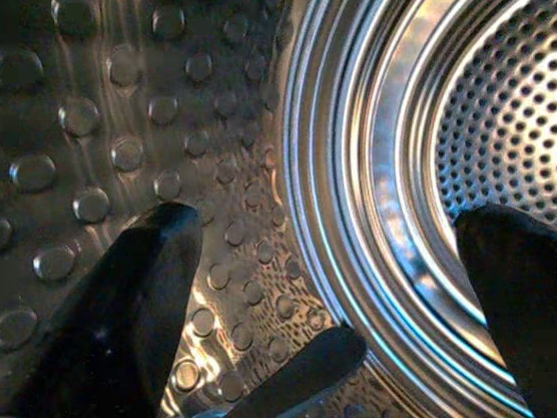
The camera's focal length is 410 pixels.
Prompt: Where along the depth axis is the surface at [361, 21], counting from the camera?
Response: The camera is 37.3 cm from the surface at [361, 21].

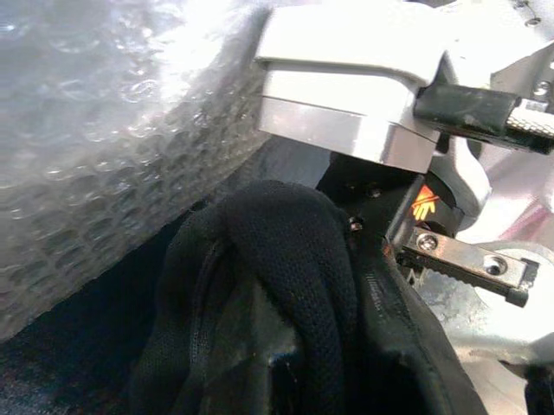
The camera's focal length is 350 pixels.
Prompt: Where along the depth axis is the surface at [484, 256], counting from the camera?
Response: The camera is 10.7 cm from the surface at [484, 256].

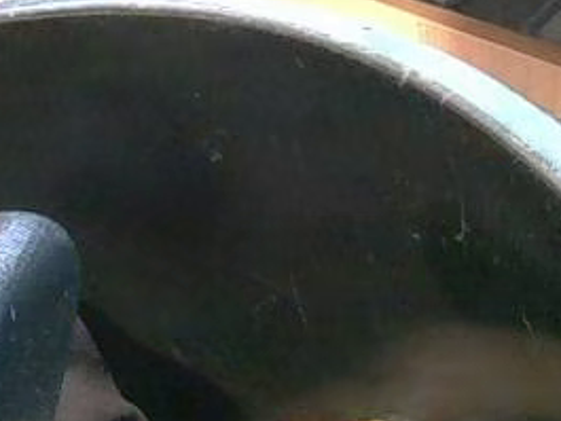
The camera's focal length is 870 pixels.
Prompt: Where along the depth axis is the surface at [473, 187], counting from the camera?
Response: The camera is 15.0 cm from the surface at [473, 187].

